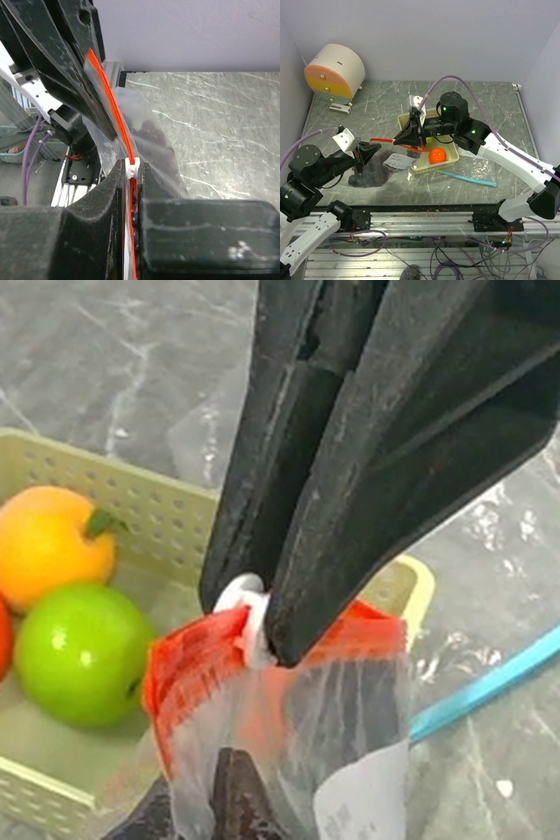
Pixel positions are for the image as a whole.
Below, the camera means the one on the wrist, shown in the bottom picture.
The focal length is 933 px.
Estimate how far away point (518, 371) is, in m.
0.17
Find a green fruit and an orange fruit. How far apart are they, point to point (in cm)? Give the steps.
Green fruit: pixel (84, 653), depth ≈ 49.5 cm
Orange fruit: pixel (43, 540), depth ≈ 53.3 cm
Difference in the image plane ≈ 7.2 cm
Depth difference = 53.3 − 49.5 = 3.8 cm
Distance = √(difference in the image plane² + depth difference²) = √(7.2² + 3.8²) = 8.1 cm
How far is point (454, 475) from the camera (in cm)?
17.7
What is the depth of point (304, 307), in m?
0.15
